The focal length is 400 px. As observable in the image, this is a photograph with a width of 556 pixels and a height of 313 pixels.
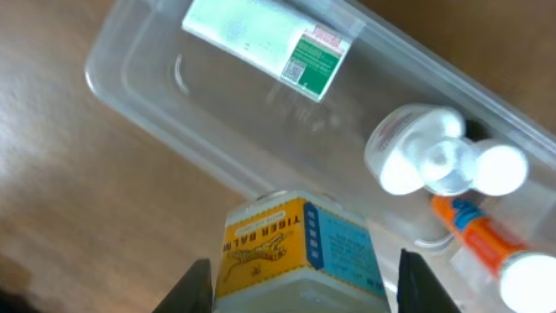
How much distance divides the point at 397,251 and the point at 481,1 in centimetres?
22.1

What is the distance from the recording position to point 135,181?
366 millimetres

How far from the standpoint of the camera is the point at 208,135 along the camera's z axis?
1.155ft

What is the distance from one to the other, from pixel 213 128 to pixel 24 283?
244 mm

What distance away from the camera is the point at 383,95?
1.091ft

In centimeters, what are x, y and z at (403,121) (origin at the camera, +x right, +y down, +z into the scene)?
(8.6, -2.4, 27.2)

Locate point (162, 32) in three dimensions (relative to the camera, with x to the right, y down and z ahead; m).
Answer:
(-0.099, -0.106, 0.339)

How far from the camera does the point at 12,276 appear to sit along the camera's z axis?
1.292 ft

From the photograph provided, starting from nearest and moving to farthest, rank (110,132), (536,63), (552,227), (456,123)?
(456,123), (552,227), (536,63), (110,132)

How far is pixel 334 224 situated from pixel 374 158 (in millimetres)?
190

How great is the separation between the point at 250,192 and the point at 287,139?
58mm

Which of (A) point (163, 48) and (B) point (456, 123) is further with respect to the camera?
(A) point (163, 48)

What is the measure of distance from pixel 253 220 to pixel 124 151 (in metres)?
0.29

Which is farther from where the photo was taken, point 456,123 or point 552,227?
point 552,227

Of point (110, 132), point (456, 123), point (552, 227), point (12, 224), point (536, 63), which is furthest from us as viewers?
point (12, 224)

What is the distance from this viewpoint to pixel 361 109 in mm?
336

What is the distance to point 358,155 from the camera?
34.4cm

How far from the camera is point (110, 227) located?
37.6cm

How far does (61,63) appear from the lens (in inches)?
13.80

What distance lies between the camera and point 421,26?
1.050 feet

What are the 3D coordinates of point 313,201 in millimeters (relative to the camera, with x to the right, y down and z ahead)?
(9, 11, 105)

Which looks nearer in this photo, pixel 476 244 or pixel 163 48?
pixel 476 244

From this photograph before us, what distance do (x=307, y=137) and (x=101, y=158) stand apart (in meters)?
0.19
